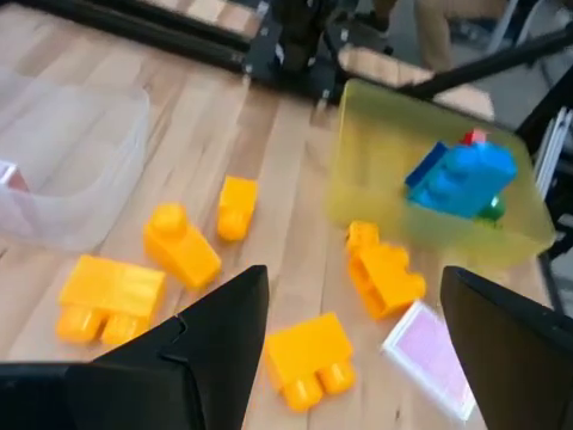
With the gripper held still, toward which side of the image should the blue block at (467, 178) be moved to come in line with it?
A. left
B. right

A

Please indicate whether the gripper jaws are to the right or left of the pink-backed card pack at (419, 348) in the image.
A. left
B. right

A

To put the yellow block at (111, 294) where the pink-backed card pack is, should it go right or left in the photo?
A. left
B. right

B

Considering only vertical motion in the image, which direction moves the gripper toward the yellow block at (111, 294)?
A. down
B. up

A

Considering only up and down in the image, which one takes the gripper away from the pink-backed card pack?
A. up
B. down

A

